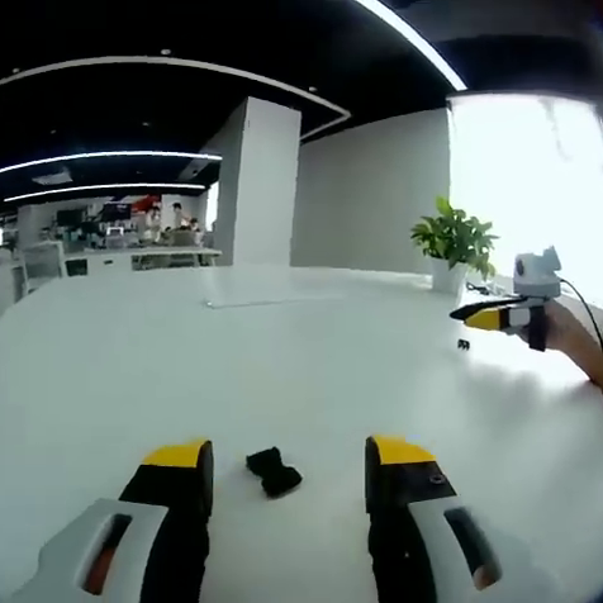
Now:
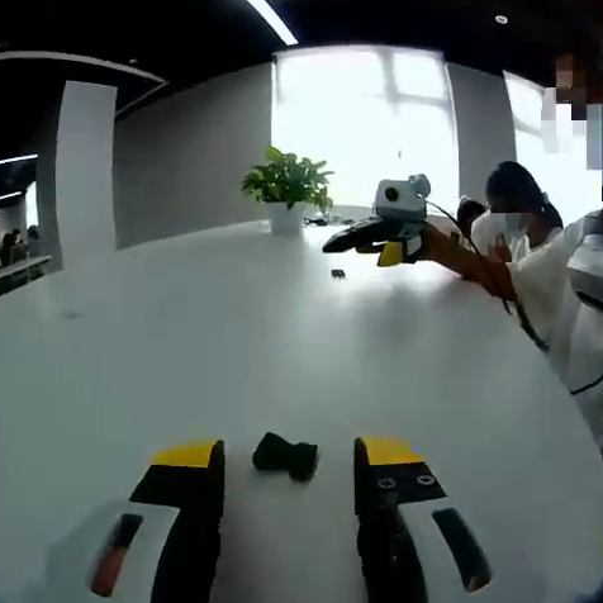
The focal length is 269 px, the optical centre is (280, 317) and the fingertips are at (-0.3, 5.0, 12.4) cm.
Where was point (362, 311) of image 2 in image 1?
[477, 388]
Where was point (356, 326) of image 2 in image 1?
[466, 401]
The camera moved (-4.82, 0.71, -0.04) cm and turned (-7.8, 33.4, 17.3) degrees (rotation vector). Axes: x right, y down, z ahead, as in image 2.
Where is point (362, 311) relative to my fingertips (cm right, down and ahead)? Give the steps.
Match in image 1: (477, 388)
Lens distortion: too large to triangulate
Estimated depth ≈ 29.2 cm
Right of the camera ≈ 9.2 cm
Down from the camera ≈ -0.7 cm
Offset = (right, down, depth) - fingertips = (9.2, -0.7, 29.2) - (-0.3, 5.0, 12.4) = (9.5, -5.7, 16.8) cm
Would closing now pinch that exact spot? no
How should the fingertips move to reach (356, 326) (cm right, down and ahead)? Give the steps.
Match in image 1: (466, 401)
Lens distortion: too large to triangulate
Estimated depth ≈ 26.0 cm
Right of the camera ≈ 7.5 cm
Down from the camera ≈ 0.9 cm
Offset = (right, down, depth) - fingertips = (7.5, 0.9, 26.0) - (-0.3, 5.0, 12.4) = (7.8, -4.1, 13.6) cm
Would closing now pinch that exact spot? no
